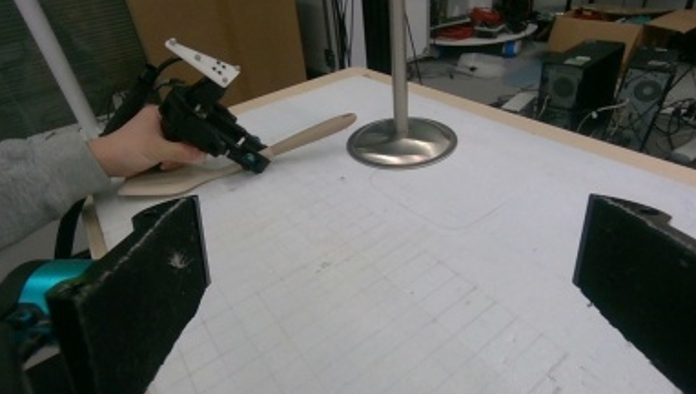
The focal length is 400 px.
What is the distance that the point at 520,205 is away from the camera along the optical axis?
0.40 m

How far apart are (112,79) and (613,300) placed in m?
2.95

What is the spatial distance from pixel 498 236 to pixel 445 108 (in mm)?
305

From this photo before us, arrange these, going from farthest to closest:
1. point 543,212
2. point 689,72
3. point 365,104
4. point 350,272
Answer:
point 689,72
point 365,104
point 543,212
point 350,272

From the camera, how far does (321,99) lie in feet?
2.33

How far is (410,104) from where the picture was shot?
0.65m

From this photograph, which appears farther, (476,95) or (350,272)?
(476,95)

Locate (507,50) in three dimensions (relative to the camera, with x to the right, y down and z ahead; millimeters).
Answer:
(1140, -1050, 2815)

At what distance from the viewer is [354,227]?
0.40m

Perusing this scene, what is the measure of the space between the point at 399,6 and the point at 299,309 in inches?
13.53

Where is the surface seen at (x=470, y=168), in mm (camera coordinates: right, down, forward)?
(146, -34, 470)

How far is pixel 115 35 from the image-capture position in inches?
94.05

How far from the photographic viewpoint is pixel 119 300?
0.202 ft

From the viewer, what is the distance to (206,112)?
465 millimetres

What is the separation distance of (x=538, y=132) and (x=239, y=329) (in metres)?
0.44

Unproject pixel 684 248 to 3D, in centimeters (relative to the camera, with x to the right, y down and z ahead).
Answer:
(5.5, 0.9, 6.5)

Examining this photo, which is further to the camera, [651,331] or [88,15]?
[88,15]

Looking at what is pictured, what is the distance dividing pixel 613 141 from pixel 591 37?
1080 mm

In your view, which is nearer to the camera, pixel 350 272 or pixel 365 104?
pixel 350 272

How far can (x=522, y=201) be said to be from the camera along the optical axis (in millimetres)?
408

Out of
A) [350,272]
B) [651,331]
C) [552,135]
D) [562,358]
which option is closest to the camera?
[651,331]

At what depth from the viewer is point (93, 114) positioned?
2294 mm

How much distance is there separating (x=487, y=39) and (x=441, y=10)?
0.52 metres
